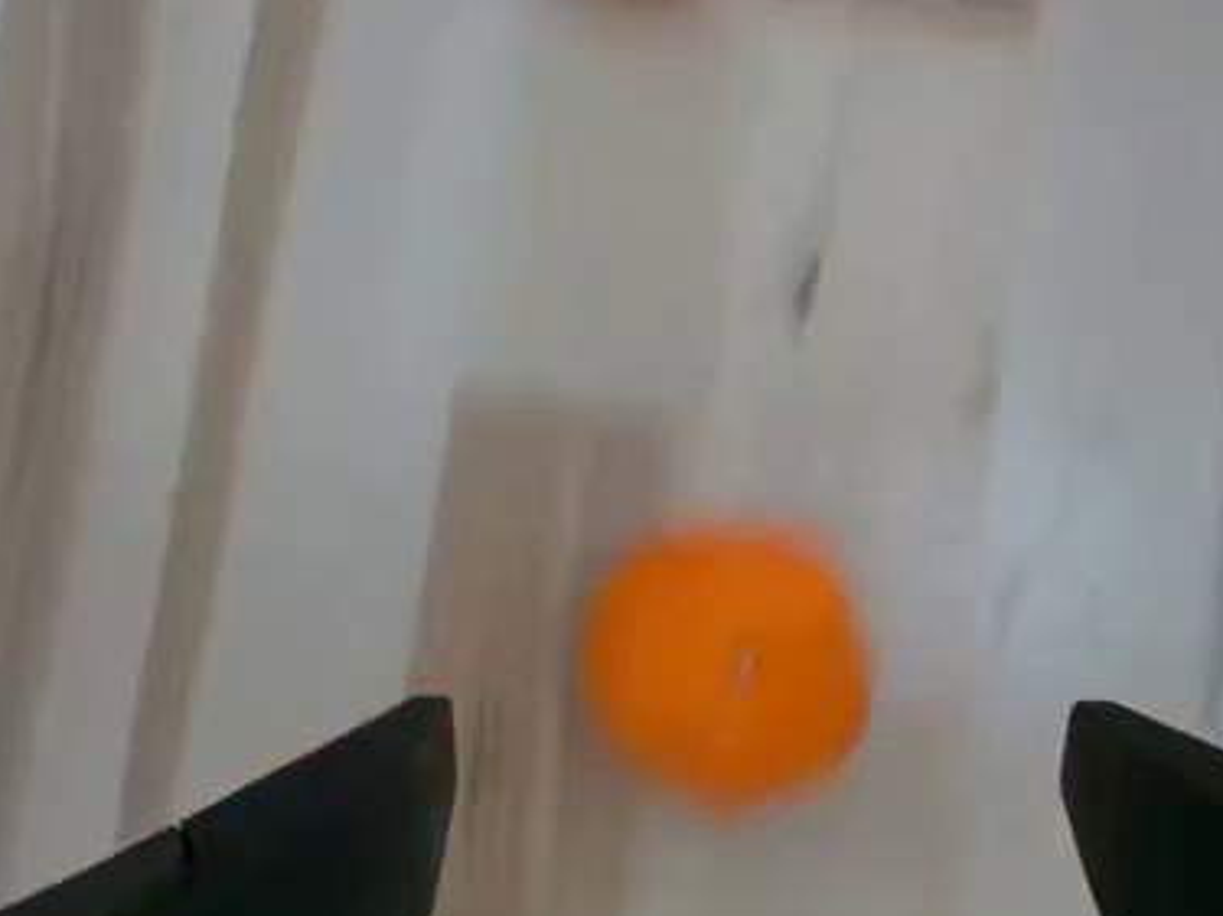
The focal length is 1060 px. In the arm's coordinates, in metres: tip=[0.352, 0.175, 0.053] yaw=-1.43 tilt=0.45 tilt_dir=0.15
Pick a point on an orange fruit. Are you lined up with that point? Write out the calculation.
Orange fruit: at (722, 637)
Where the gripper would land: (746, 728)
Offset right in the picture ≈ -0.003 m
Offset up in the picture ≈ 0.013 m
Picture right, in the arm's axes = (cos(yaw), sin(yaw)) = (cos(-1.43), sin(-1.43)) = (0.140, -0.990)
Picture up, in the arm's axes = (-sin(yaw), cos(yaw)) = (0.990, 0.140)
Move = offset right × picture right + offset up × picture up = -0.003 × (0.140, -0.990) + 0.013 × (0.990, 0.140) = (0.012, 0.005) m
Target = tip + move = (0.352, 0.175) + (0.012, 0.005) = (0.364, 0.180) m
Distance to move = √(0.012² + 0.005²) = 0.013 m
Lined up (within 0.02 m)? 0.013 < 0.02, so yes
